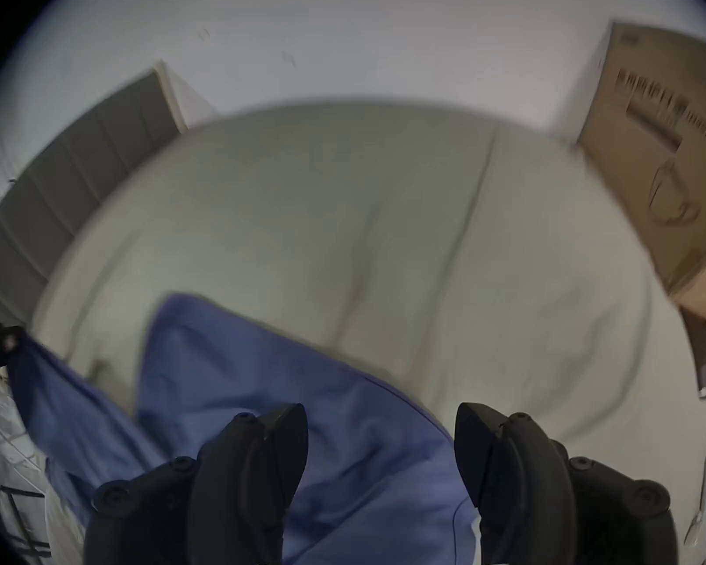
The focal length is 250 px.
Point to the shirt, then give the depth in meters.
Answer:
[358,458], 0.133 meters

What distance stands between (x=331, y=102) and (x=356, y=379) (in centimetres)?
64.2

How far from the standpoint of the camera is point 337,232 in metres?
0.247

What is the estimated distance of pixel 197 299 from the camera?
21.2cm

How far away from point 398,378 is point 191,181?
18.16 inches

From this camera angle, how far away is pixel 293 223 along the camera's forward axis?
0.262 metres

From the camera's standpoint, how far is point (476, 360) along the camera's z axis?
16.1cm

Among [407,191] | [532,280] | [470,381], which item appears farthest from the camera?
[407,191]

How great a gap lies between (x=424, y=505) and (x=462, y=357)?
10.8cm

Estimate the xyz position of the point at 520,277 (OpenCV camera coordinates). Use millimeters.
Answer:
(154, -7, 196)

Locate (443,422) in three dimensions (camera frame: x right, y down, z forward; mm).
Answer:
(59, 93, 140)

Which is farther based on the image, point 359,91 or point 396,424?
point 359,91

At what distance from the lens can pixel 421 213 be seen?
0.253 m

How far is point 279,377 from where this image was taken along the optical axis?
0.170 metres

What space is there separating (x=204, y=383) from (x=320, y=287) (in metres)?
0.129

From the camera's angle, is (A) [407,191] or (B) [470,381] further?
(A) [407,191]

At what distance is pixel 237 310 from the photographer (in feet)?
0.678

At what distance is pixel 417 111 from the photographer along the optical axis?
0.450 m
